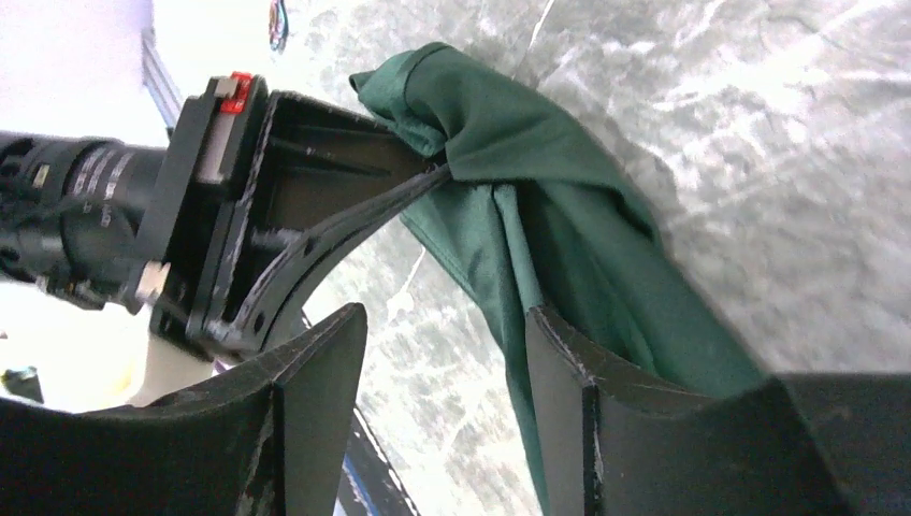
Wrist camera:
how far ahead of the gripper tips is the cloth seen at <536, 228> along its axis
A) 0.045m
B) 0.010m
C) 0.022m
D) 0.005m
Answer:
A
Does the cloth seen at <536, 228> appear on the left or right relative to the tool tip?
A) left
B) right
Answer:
B
